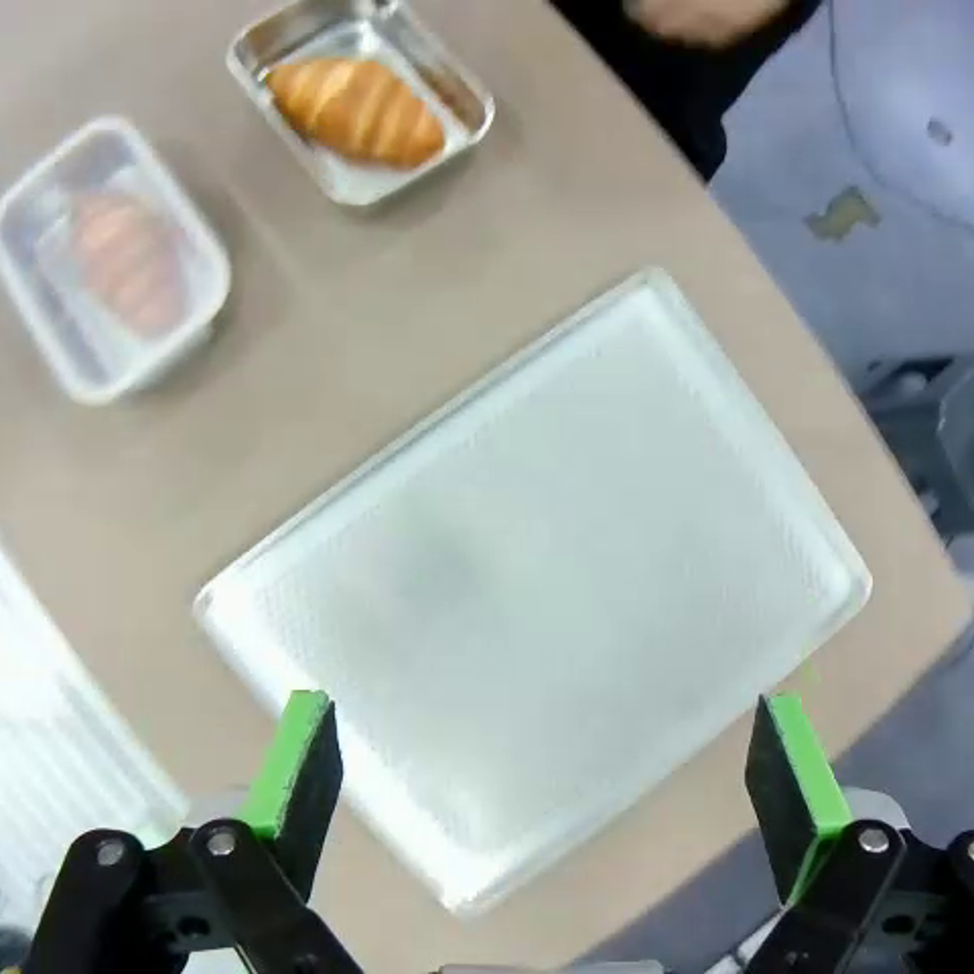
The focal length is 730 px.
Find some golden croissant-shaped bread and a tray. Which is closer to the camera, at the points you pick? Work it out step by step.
Golden croissant-shaped bread: at (341, 102), depth ≈ 43.7 cm
Tray: at (571, 577), depth ≈ 50.8 cm
Comparison: 43.7 < 50.8
Answer: golden croissant-shaped bread
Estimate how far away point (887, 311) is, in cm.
153.2
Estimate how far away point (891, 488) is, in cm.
55.0
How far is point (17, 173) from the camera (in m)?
0.440
